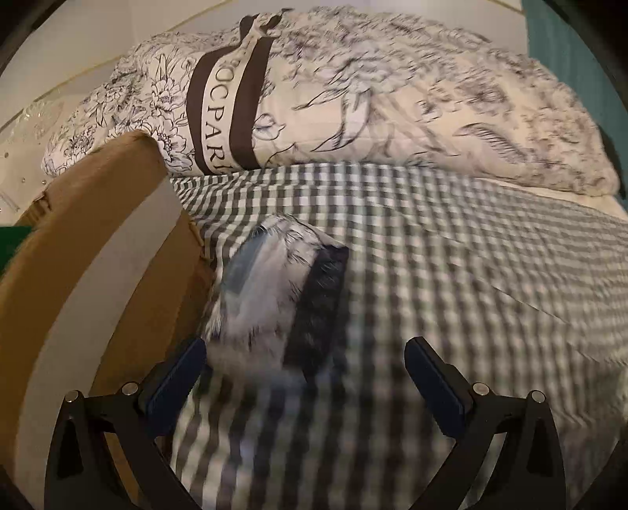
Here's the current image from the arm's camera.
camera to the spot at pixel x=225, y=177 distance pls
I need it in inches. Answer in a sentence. Along the camera's viewing axis, the spot at pixel x=225, y=177 is 12.5 inches out.
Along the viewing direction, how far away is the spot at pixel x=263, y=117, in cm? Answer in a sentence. The distance between the lens and the spot at pixel x=263, y=117 is 27.0 centimeters.
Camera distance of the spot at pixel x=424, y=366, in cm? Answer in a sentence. From the lens, the spot at pixel x=424, y=366 is about 8.8 centimeters away.
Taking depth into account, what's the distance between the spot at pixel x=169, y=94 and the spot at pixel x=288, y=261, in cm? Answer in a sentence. The segment joining the spot at pixel x=169, y=94 and the spot at pixel x=288, y=261 has a length of 39.9 centimeters.
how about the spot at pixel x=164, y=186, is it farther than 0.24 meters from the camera No.
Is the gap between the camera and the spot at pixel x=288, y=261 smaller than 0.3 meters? Yes.
